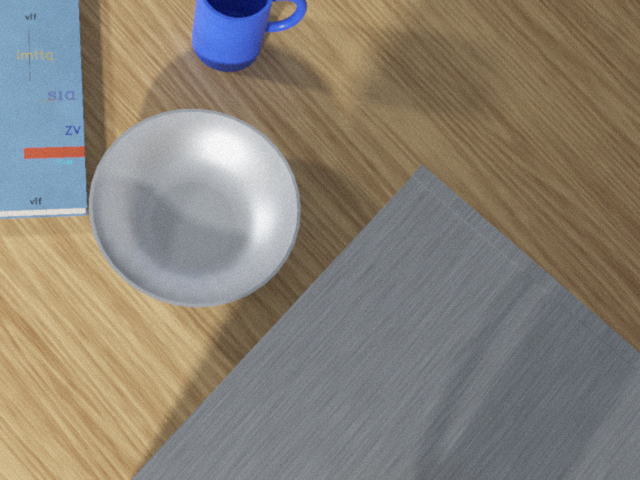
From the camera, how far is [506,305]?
77.0 cm

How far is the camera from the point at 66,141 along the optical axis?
1024 mm

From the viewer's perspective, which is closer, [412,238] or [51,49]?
[412,238]

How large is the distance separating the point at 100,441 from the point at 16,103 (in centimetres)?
31.3

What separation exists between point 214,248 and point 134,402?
15.6 centimetres

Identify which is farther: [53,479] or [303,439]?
[53,479]

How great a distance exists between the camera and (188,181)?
1049mm

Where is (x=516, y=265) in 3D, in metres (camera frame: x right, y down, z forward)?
(0.135, 0.017, 0.779)

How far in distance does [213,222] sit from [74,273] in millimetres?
132

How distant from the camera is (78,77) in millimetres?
1045

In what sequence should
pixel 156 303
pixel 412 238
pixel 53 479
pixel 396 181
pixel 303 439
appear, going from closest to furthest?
1. pixel 303 439
2. pixel 412 238
3. pixel 53 479
4. pixel 156 303
5. pixel 396 181

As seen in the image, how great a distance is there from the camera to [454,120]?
111.9 cm

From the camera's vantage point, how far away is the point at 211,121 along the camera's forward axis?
103.3 cm

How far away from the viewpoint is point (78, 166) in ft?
3.34

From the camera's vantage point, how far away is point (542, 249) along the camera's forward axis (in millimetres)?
1091

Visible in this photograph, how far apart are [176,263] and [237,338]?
0.285 ft

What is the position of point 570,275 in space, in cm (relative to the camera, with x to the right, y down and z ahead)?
(23.9, 3.4, 108.7)

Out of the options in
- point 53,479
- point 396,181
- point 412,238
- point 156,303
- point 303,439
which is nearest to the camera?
point 303,439

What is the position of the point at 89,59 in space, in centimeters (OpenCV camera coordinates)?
(-21.8, -17.1, 107.5)

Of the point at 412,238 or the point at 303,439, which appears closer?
the point at 303,439

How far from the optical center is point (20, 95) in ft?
3.38

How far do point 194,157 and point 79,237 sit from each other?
0.13m

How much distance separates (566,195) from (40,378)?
0.53 meters
